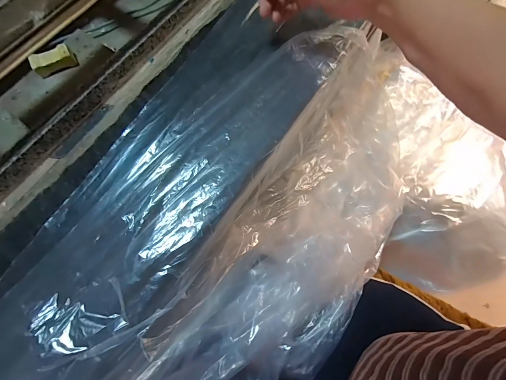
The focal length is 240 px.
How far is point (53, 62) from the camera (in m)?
0.310
